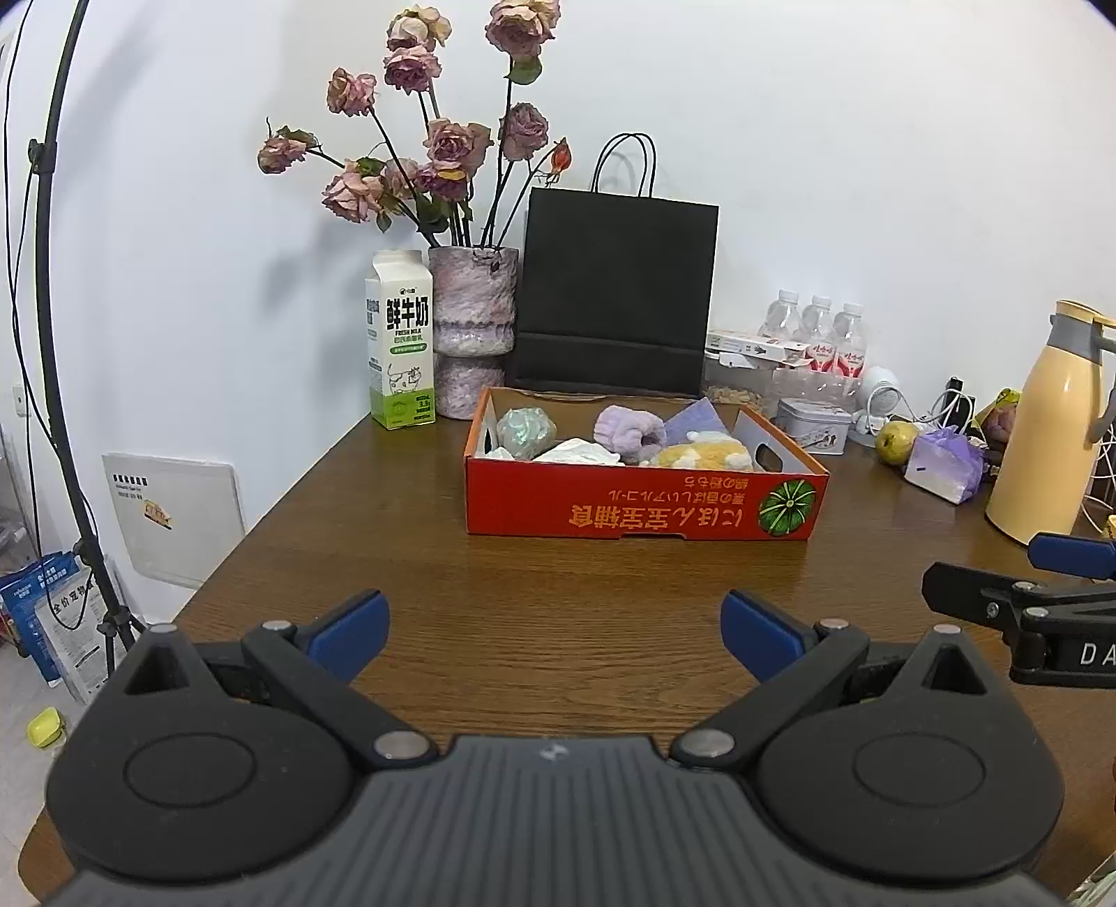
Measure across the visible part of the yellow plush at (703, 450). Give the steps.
Real size: about 8.5 cm
Edges: (659, 450), (748, 452)
Apparent size = sqrt((748 - 659)^2 + (452 - 450)^2) = 89 px
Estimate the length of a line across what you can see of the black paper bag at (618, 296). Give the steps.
Real size: about 25.4 cm
Edges: (517, 286), (709, 306)
Apparent size = sqrt((709 - 517)^2 + (306 - 286)^2) = 193 px
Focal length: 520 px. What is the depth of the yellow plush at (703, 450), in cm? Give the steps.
Depth = focal length * real size / apparent size = 520 * 8.5 / 89 = 49.7 cm
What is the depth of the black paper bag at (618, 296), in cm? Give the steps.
Depth = focal length * real size / apparent size = 520 * 25.4 / 193 = 68.4 cm
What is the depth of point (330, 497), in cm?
48.1
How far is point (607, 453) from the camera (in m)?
0.537
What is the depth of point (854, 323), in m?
0.728
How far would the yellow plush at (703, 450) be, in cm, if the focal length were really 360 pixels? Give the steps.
Depth = focal length * real size / apparent size = 360 * 8.5 / 89 = 34.4 cm
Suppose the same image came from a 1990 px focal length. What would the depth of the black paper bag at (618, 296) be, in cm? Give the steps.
Depth = focal length * real size / apparent size = 1990 * 25.4 / 193 = 261.9 cm
